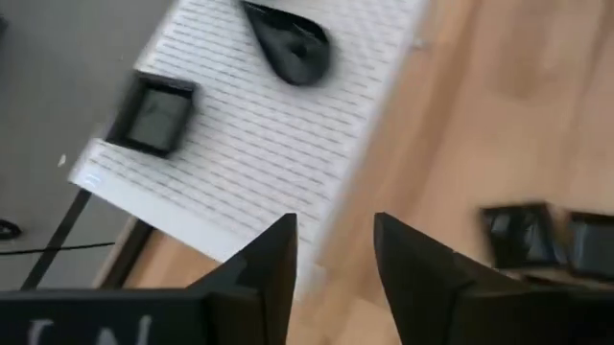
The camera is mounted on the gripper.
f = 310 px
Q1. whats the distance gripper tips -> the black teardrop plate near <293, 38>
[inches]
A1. ~7.0 inches.

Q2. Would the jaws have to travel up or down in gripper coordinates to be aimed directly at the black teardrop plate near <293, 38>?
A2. Up.

